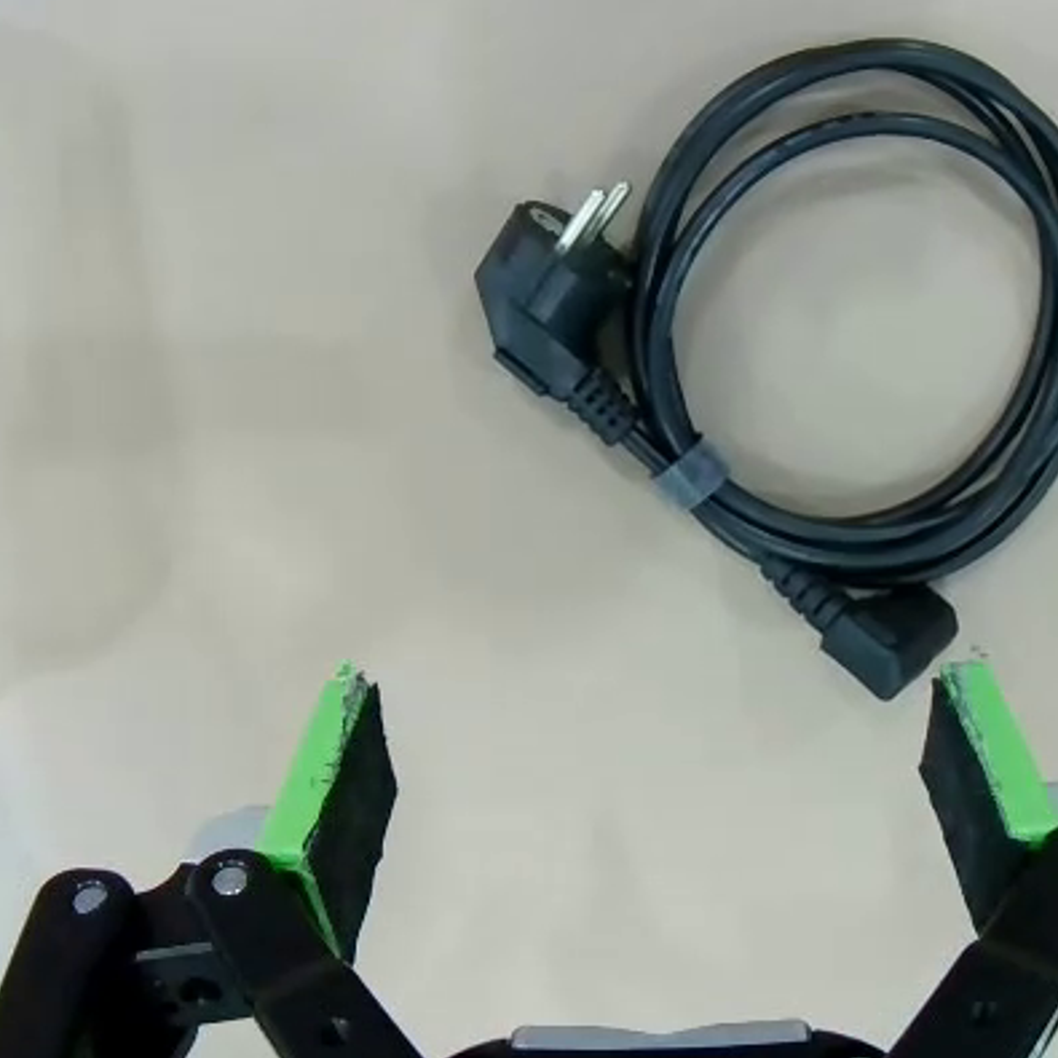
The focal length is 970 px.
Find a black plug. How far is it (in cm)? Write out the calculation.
Location: (550, 282)
Edges: (486, 315), (615, 313)
Span in pixels = sqrt((615 - 486)^2 + (315 - 313)^2) = 129 px
Real span: about 3.3 cm
Distance from the camera = focal length * real span / span in pixels = 970 * 3.3 / 129 = 24.8 cm
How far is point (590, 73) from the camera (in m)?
0.261
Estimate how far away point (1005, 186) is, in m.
0.270
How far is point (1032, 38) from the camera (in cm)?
26.4
